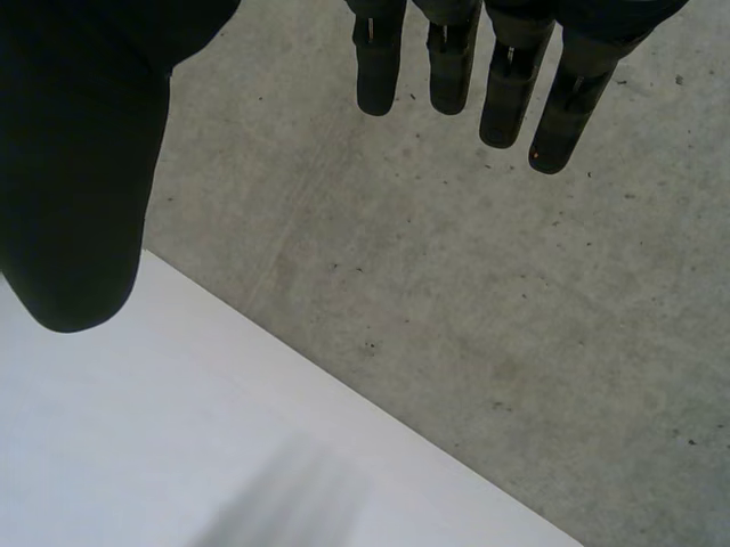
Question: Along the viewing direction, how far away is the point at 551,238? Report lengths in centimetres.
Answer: Maybe 61.2 centimetres.

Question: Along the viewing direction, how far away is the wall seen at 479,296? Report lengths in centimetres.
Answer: Maybe 64.3 centimetres.

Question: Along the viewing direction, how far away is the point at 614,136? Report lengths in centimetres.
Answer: Maybe 58.2 centimetres.

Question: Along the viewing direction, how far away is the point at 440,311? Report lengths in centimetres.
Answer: Maybe 66.0 centimetres.

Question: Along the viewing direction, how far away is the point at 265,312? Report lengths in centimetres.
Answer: Maybe 73.2 centimetres.

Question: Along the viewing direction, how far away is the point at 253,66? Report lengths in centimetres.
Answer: Maybe 69.7 centimetres.

